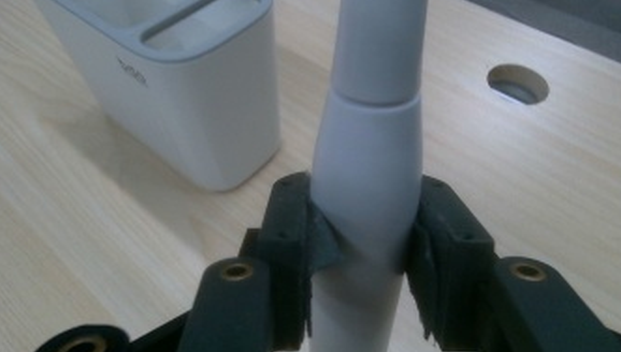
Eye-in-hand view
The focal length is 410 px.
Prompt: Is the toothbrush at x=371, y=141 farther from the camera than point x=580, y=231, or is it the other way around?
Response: point x=580, y=231

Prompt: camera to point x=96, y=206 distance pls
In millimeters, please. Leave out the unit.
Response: 269

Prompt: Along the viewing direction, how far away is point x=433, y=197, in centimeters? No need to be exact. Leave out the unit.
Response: 9

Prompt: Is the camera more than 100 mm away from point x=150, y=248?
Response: Yes.

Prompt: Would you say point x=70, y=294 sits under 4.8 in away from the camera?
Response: No.

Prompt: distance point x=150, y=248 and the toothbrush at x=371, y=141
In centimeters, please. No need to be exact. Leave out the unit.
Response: 21

